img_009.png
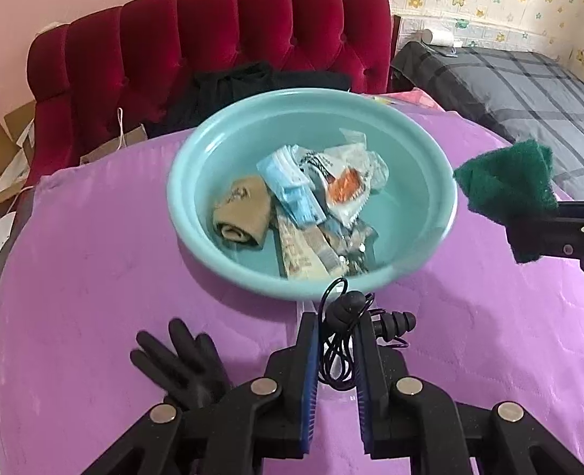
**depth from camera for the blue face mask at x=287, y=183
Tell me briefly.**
Somewhere near 30.2 cm.

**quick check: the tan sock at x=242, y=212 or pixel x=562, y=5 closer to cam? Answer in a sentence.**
It's the tan sock at x=242, y=212.

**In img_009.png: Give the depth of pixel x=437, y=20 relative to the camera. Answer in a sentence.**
The depth is 109.3 cm.

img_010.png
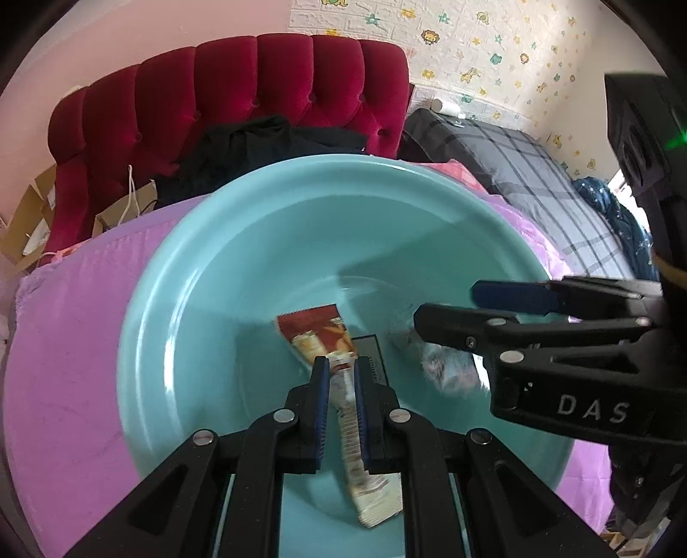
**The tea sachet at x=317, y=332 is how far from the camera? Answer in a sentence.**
It's 17.8 cm away.

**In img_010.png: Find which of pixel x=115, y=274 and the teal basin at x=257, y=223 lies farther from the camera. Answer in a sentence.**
It's pixel x=115, y=274.

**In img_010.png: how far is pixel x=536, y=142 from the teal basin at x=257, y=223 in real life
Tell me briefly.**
Roughly 198.2 cm in a straight line.

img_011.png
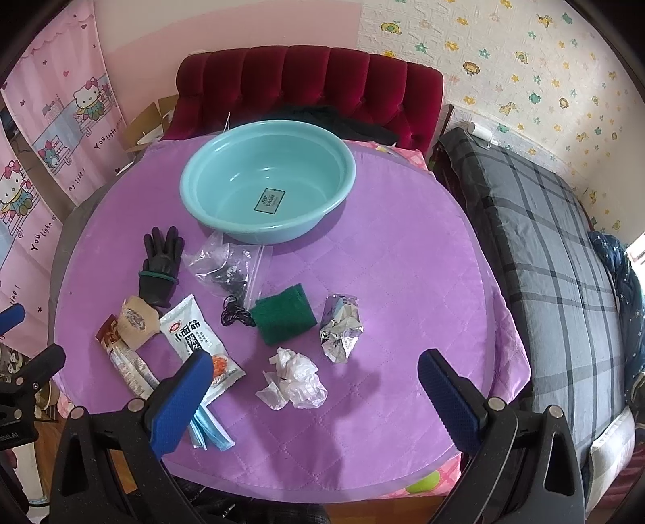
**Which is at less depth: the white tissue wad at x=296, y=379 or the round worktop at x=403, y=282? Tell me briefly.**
The white tissue wad, by the look of it.

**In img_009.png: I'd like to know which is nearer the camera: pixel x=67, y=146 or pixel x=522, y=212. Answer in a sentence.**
Pretty sure it's pixel x=522, y=212.

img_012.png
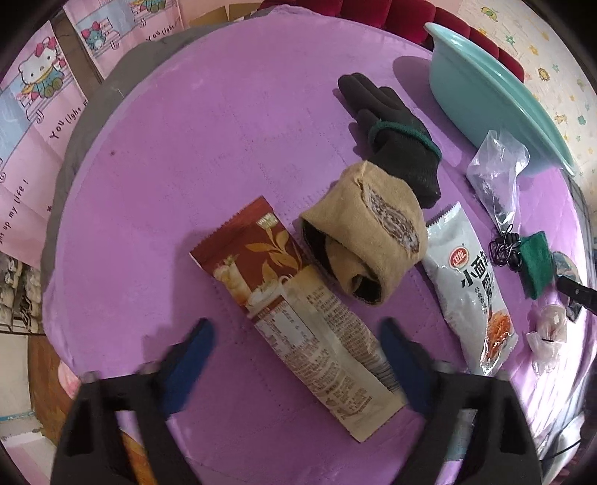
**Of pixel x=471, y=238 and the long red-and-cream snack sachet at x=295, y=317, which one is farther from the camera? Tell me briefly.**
Pixel x=471, y=238, by depth.

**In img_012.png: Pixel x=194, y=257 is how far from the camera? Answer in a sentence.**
It's roughly 12.5 cm from the lens.

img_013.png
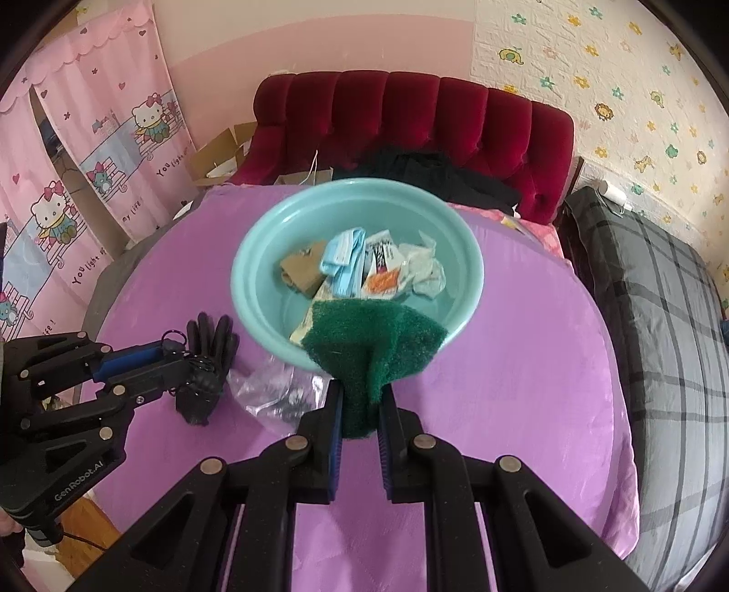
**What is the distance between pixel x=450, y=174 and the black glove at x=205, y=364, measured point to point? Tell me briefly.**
Looks like 83.9 cm.

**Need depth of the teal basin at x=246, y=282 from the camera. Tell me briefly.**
Maybe 28.0 cm.

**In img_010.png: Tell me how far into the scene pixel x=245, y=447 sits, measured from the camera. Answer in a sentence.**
I'd say 6.1 cm.

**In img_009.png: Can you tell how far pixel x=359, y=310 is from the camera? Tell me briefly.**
Around 11.1 cm.

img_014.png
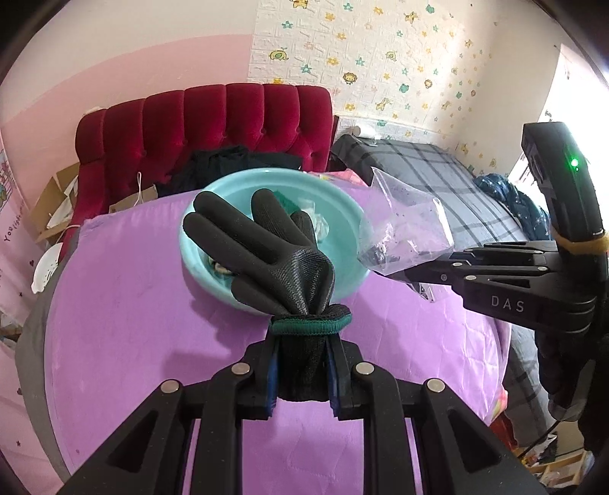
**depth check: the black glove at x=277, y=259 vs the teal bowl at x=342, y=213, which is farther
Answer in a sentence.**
It would be the teal bowl.

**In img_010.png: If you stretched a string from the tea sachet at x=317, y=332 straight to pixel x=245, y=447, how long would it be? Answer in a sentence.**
That's roughly 12.0 cm.

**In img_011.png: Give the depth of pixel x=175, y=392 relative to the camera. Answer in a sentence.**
The camera is 7.5 cm from pixel x=175, y=392.

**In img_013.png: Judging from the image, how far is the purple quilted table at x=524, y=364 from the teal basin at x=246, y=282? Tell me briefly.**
Best guess: 33.6 cm.

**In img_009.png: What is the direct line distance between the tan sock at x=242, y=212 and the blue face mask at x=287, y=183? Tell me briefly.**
About 5.3 cm, straight-line.

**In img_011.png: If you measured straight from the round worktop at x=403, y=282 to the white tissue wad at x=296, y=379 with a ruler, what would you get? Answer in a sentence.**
The distance is about 21.2 cm.

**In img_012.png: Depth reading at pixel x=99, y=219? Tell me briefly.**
Estimated at 13.3 cm.

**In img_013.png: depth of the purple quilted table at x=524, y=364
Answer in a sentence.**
The camera is 29.6 cm from the purple quilted table at x=524, y=364.

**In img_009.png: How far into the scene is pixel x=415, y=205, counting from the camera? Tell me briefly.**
Maybe 32.6 cm.

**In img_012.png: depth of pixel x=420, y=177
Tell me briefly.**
12.0 cm, roughly.

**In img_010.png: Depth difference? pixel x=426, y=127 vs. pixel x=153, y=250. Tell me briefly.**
Roughly 69.9 cm.

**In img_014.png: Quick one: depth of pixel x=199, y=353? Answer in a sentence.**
Pixel x=199, y=353 sits about 27.1 cm away.

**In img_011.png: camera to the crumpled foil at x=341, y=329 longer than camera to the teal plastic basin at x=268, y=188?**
No

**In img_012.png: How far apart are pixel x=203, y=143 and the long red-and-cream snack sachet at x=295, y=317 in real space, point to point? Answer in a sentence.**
The distance is about 14.6 cm.

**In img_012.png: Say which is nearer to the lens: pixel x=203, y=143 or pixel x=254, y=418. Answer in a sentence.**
I'd say pixel x=254, y=418.

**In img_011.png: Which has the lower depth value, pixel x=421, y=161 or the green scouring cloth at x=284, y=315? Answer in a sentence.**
It's the green scouring cloth at x=284, y=315.

